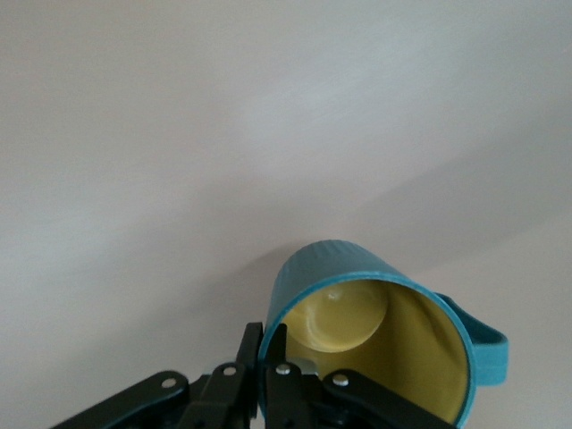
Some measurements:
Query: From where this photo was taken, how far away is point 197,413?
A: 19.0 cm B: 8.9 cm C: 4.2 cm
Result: B
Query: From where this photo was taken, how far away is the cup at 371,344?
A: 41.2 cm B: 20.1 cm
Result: B
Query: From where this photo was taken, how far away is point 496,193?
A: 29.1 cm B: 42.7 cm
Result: A
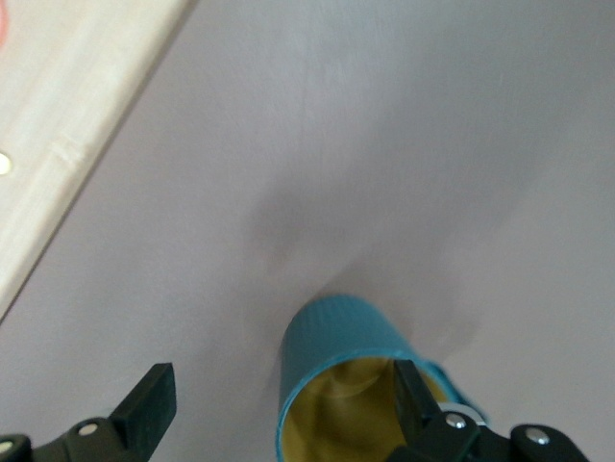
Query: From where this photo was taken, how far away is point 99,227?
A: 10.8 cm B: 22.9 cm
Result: B
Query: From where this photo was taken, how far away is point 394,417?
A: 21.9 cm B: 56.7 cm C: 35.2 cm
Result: A
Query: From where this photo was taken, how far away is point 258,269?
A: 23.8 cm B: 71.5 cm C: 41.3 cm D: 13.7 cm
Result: A
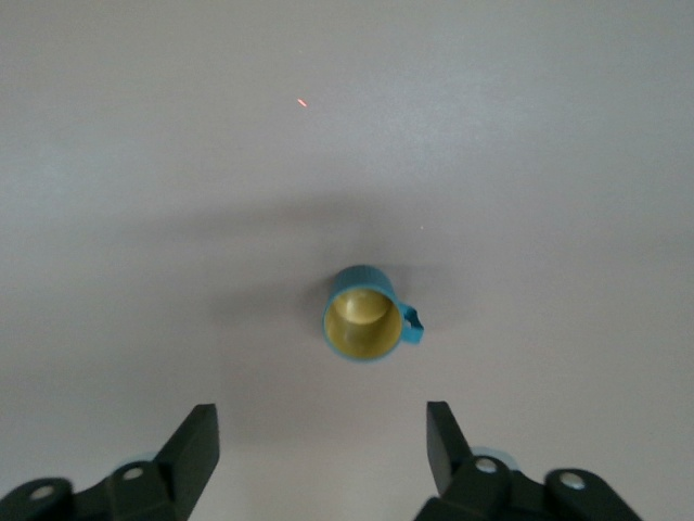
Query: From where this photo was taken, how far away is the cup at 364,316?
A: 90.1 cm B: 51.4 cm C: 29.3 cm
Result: B
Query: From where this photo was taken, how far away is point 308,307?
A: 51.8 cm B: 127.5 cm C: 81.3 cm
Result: A
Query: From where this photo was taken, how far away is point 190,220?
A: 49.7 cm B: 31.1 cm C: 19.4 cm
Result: A
